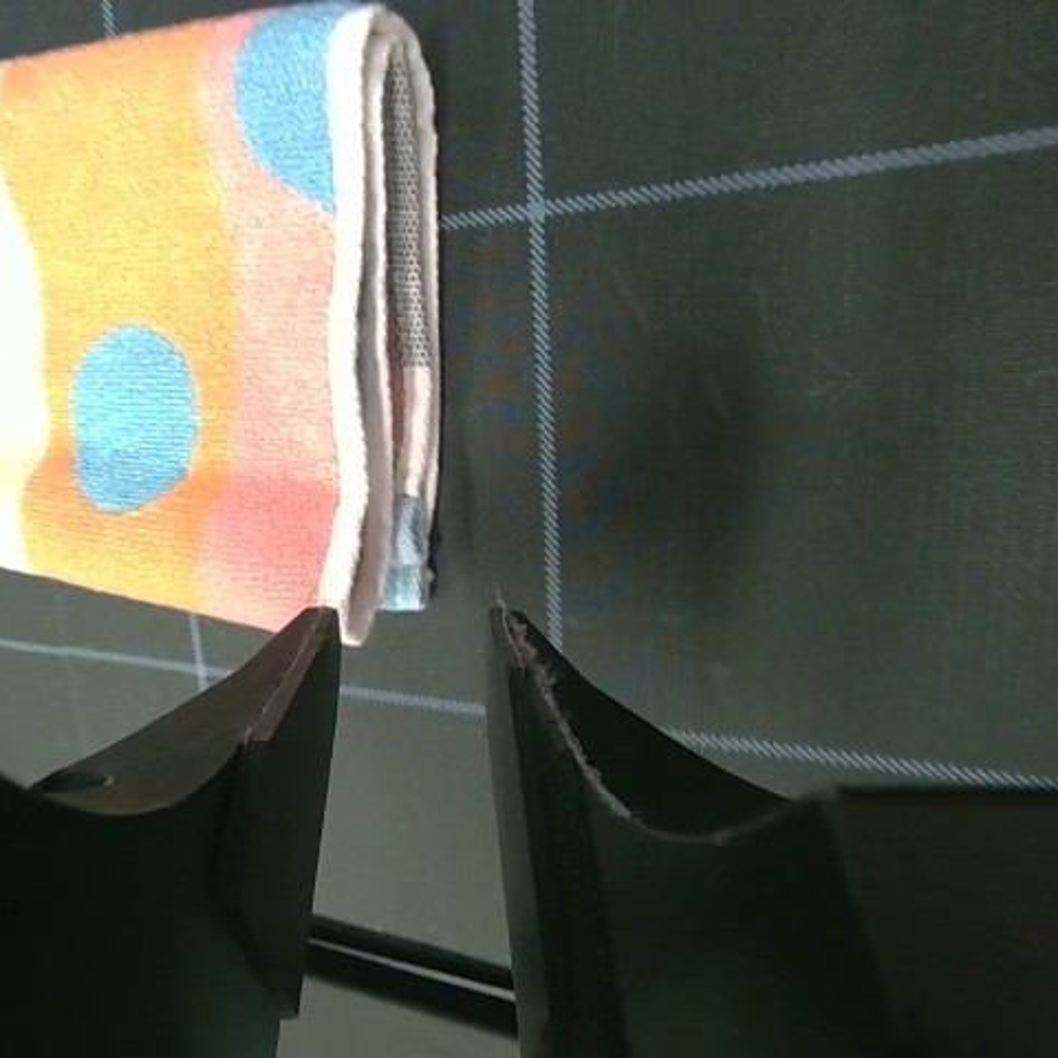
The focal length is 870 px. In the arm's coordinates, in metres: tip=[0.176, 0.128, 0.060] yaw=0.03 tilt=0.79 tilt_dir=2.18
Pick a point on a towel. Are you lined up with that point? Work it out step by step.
Towel: at (80, 314)
Where the gripper would land, going straight down: (513, 568)
Error right in the picture ≈ -0.103 m
Error up in the picture ≈ 0.053 m
Picture right, in the arm's axes = (cos(yaw), sin(yaw)) = (cos(0.03), sin(0.03)) = (1.000, 0.030)
Picture up, in the arm's axes = (-sin(yaw), cos(yaw)) = (-0.030, 1.000)
Move = error right · picture right + error up · picture up = -0.103 · (1.000, 0.030) + 0.053 · (-0.030, 1.000) = (-0.105, 0.050) m
Goal = tip + move = (0.176, 0.128) + (-0.105, 0.050) = (0.071, 0.178) m
Length of the move = √((-0.105)² + 0.050²) = 0.116 m
Lined up (within 0.02 m)? 0.116 ≥ 0.02, so no
